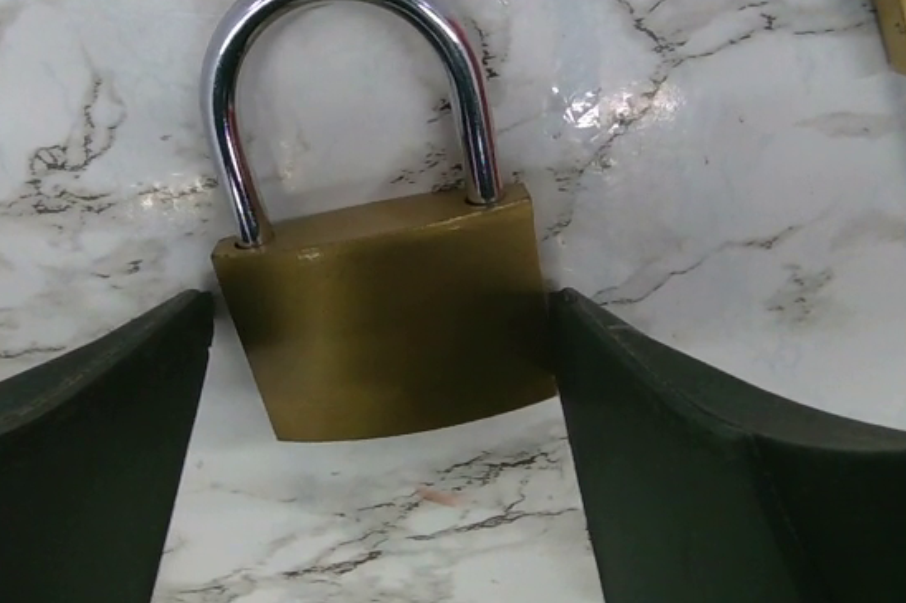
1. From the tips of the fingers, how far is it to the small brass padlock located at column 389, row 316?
0.013 m
